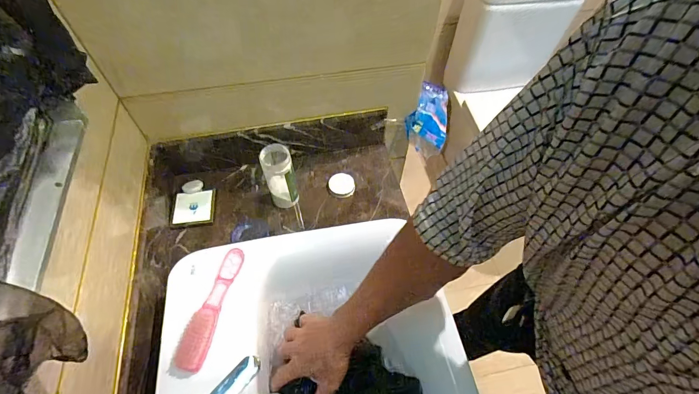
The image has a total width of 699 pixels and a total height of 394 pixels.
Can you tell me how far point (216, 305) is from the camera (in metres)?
0.572

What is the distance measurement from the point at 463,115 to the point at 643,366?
137.8 centimetres

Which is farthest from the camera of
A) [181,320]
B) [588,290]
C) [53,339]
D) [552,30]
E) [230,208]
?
[552,30]

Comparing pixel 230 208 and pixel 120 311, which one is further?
pixel 230 208

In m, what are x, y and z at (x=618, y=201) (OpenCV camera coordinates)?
(0.176, 0.003, 0.235)

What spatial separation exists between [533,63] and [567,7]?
0.722 ft

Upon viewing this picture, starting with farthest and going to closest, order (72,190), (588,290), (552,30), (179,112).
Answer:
1. (552,30)
2. (179,112)
3. (72,190)
4. (588,290)

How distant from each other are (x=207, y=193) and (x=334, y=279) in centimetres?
35.6

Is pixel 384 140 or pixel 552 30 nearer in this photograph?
pixel 384 140

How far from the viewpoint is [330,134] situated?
84.1cm

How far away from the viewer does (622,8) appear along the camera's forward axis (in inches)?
9.05

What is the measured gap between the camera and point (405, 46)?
2.366 feet

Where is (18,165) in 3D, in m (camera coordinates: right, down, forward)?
(-0.328, -0.031, 0.358)

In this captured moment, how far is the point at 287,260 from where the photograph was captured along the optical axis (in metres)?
0.645

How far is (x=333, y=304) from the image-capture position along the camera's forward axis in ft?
2.142

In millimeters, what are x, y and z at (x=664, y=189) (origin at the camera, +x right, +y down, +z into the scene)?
(181, -4, 207)

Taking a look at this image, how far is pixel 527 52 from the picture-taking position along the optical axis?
4.667 feet

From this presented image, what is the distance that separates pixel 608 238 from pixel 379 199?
22.77 inches

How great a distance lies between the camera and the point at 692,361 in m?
0.226

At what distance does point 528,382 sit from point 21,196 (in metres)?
1.401

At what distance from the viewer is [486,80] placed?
1.501m

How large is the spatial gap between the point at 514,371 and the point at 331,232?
3.264ft

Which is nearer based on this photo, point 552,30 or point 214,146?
point 214,146
